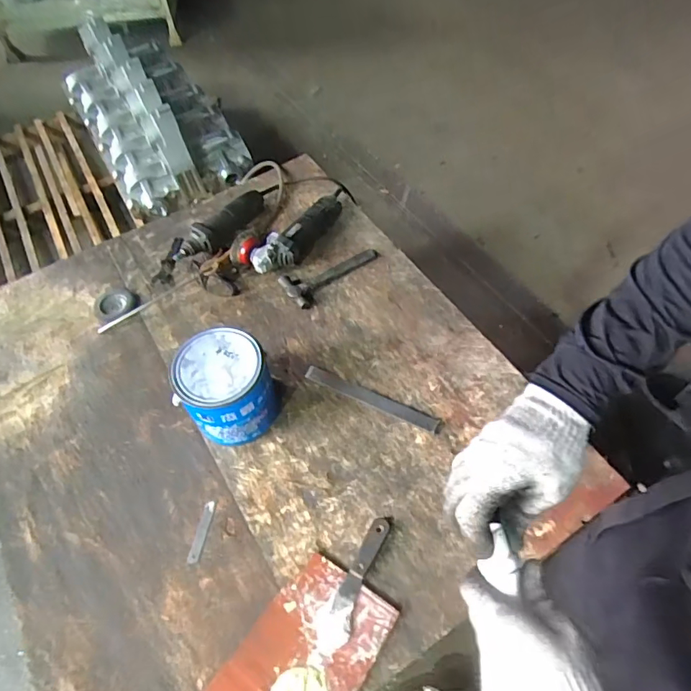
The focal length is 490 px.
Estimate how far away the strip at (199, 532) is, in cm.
81.3
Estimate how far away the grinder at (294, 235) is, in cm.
113.4
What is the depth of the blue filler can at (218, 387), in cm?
86.6
